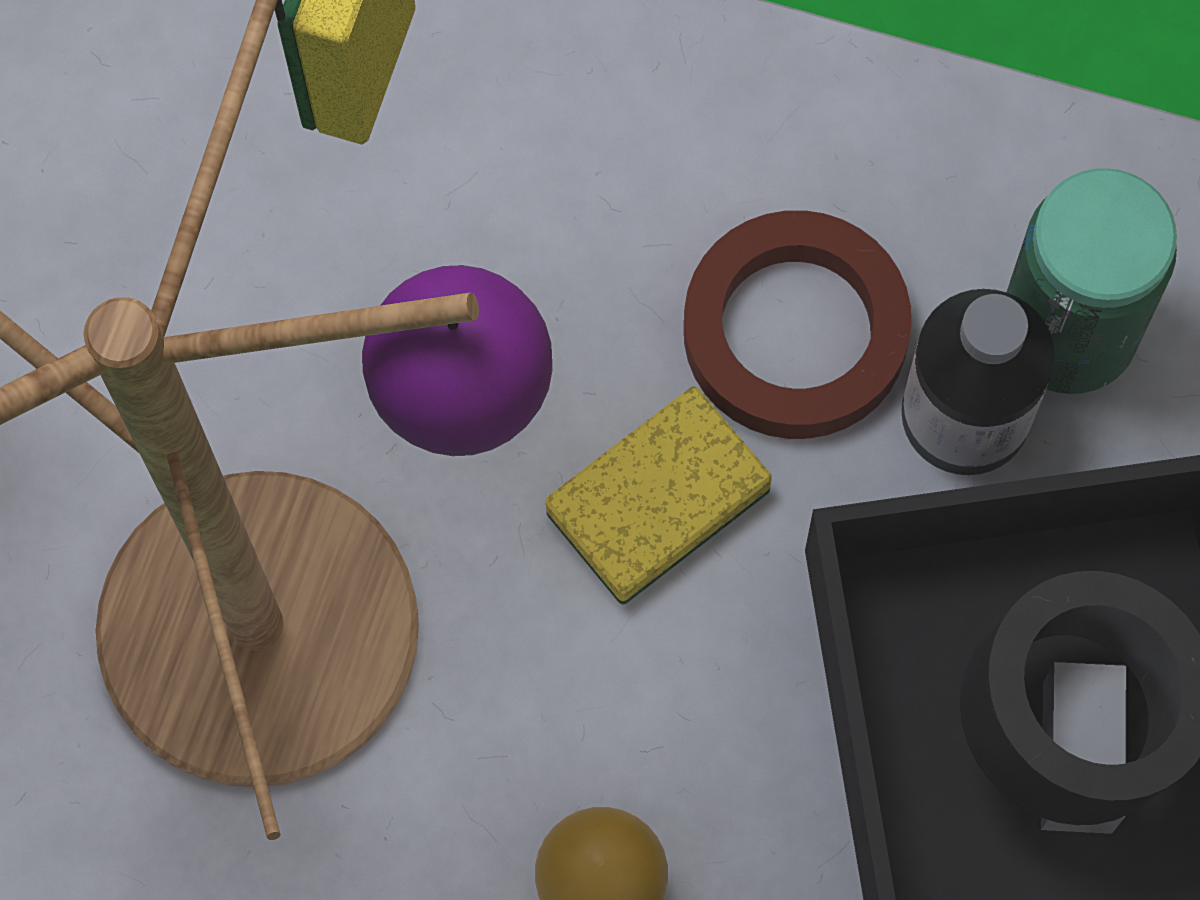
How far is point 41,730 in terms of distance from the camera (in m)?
1.566

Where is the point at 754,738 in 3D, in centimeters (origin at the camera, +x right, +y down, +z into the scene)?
(7.5, 14.1, 156.2)

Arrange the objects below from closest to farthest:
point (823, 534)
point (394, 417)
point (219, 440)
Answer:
point (394, 417) → point (823, 534) → point (219, 440)

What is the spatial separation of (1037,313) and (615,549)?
0.234 m

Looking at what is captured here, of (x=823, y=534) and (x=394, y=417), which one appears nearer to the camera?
(x=394, y=417)

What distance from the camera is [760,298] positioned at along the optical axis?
162.8cm

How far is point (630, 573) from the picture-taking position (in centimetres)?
156.1

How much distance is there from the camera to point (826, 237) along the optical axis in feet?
5.289

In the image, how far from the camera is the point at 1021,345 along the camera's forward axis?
148.3 centimetres

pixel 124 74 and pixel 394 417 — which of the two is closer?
pixel 394 417

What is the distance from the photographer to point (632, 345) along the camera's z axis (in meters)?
1.622

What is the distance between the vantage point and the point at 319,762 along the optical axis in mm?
1547

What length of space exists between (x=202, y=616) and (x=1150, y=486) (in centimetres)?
46.4

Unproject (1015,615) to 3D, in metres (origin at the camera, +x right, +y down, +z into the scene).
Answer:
(0.191, 0.076, 1.473)

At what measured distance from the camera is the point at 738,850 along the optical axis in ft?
5.071

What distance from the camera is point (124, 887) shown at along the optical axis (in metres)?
1.543

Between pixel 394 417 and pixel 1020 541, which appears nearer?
pixel 394 417

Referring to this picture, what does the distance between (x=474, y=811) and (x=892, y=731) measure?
207mm

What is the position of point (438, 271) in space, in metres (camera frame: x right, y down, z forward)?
(-0.059, -0.065, 1.162)

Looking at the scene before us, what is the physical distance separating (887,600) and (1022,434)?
0.344 ft

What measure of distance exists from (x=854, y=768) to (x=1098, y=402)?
24.8 cm

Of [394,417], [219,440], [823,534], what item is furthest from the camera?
[219,440]

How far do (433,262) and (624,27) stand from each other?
16.3 centimetres
